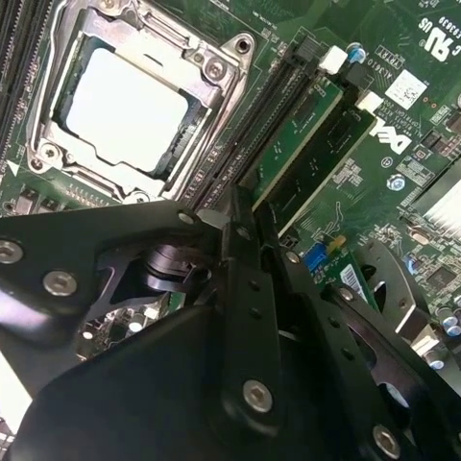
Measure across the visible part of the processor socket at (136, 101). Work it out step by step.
Real size ≈ 7.7 cm
Edges: (45, 74), (222, 128)
Apparent size = sqrt((222 - 45)^2 + (128 - 74)^2) = 185 px
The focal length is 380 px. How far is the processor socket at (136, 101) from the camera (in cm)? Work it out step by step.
Distance = focal length * real size / apparent size = 380 * 7.7 / 185 = 15.8 cm
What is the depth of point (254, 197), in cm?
15.9
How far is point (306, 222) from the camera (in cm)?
19.1
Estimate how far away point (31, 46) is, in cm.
15.3
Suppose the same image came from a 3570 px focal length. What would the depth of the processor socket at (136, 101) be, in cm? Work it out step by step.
Distance = focal length * real size / apparent size = 3570 * 7.7 / 185 = 148.6 cm
